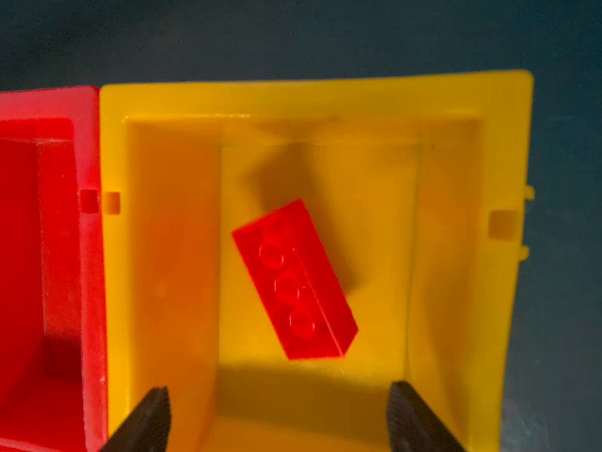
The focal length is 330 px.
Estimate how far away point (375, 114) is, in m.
0.09
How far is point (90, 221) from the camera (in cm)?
10.8
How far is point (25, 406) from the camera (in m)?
0.19
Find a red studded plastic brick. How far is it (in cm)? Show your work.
Position in the image: (282, 251)
Endpoints: (266, 216), (329, 357)
Size in the image = √((329 - 266)² + (357 - 216)²) = 154 px
Actual size ≈ 5.7 cm
Distance = focal length × actual size / size in the image = 330 × 5.7 / 154 = 12.2 cm
